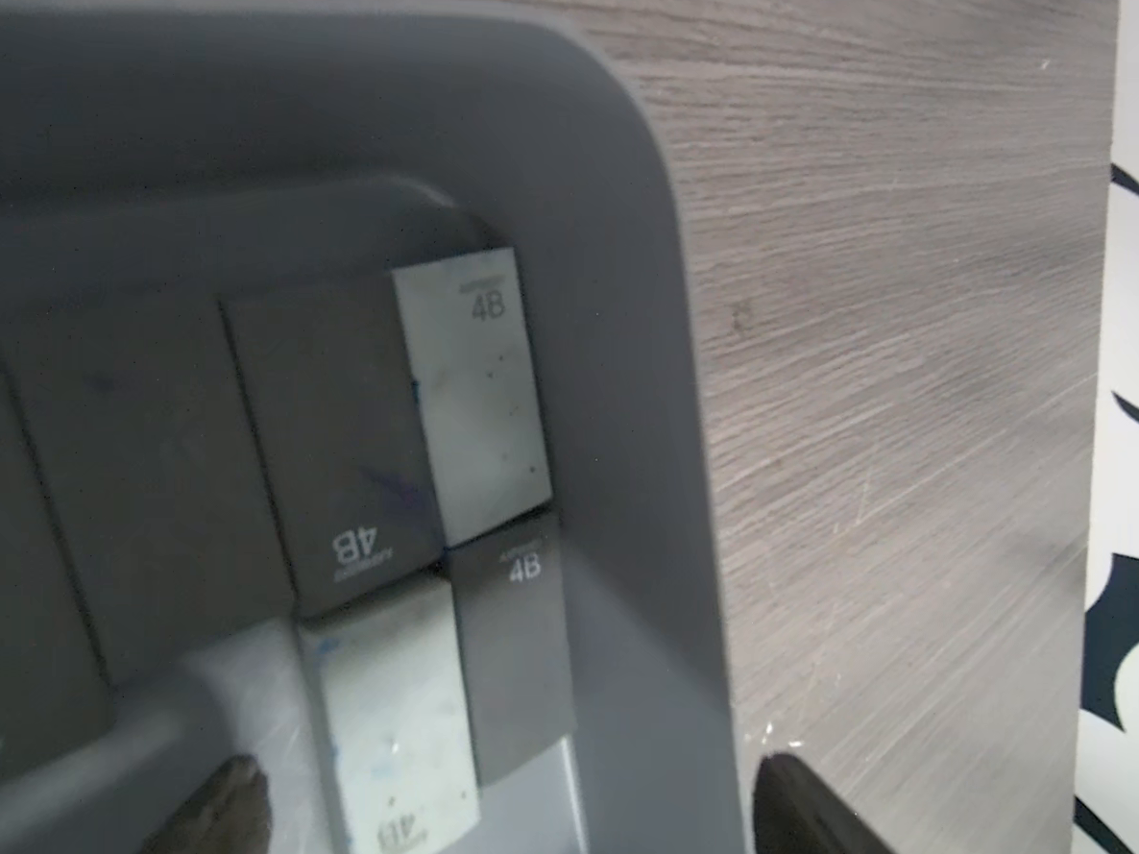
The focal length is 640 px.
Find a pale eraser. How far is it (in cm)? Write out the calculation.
Position in the image: (399, 755)
Edge pixels: (327, 752), (469, 721)
Apparent size = √((469 − 327)² + (752 − 721)²) = 145 px
Physical size ≈ 2.4 cm
Distance = focal length × physical size / apparent size = 640 × 2.4 / 145 = 10.6 cm
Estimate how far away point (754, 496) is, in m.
0.180
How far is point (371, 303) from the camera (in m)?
0.093
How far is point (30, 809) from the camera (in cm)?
8.7
